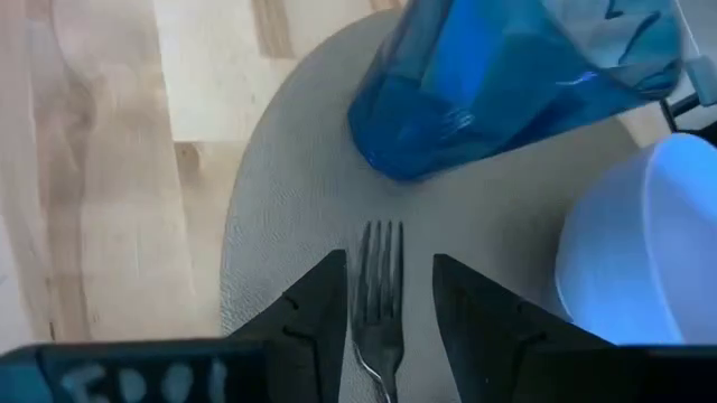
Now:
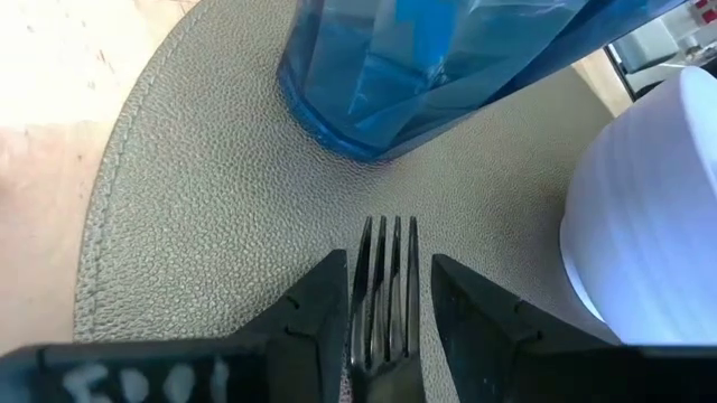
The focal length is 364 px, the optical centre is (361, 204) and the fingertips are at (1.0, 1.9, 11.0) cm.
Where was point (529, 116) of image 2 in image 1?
[553, 155]
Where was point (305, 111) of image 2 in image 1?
[364, 140]
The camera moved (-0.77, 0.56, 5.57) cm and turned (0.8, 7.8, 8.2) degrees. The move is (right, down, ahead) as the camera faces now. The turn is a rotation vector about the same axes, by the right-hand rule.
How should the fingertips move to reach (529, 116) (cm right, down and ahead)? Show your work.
In image 1: (553, 155)
Lens distortion: small
Corrected for the turn = (553, 155) rotated by (-0.8, -7.8, -8.2) degrees = (486, 141)
Shift in x = 486 - 529 = -43 px
Pixels from centre = 486 - 361 = 125 px
Depth = (focal length * move right - pixels from centre * move ahead) / shift = (364 * (-0.77) - 125 * 5.57) / (-43) = (-280.28 - 696.25) / (-43) = -976.53 / (-43) = 22.7 cm
Right of the camera = (x - centre x) * depth / focal length = (529 - 361) * 22.7 / 364 = 10.5 cm
Down from the camera = (y - centre y) * depth / focal length = (116 - 204) * 22.7 / 364 = -5.5 cm
Offset = (right, down, depth) - fingertips = (10.5, -5.5, 22.7) - (1.0, 1.9, 11.0) = (9.5, -7.4, 11.7) cm
Between the fingers? no
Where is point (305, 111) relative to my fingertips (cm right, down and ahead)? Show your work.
In image 1: (364, 140)
Lens distortion: small
Corrected for the turn = (364, 140) rotated by (-0.8, -7.8, -8.2) degrees = (305, 148)
Shift in y = 148 - 111 = 37 px
Pixels from centre = 148 - 204 = -56 px
Depth = (focal length * move down - pixels from centre * move ahead) / shift = (364 * 0.56 - (-56) * 5.57) / 37 = (203.84 - (-311.92)) / 37 = 515.76 / 37 = 13.9 cm
Right of the camera = (x - centre x) * depth / focal length = (305 - 361) * 13.9 / 364 = -2.1 cm
Down from the camera = (y - centre y) * depth / focal length = (111 - 204) * 13.9 / 364 = -3.6 cm
Offset = (right, down, depth) - fingertips = (-2.1, -3.6, 13.9) - (1.0, 1.9, 11.0) = (-3.1, -5.5, 2.9) cm
Between the fingers? no
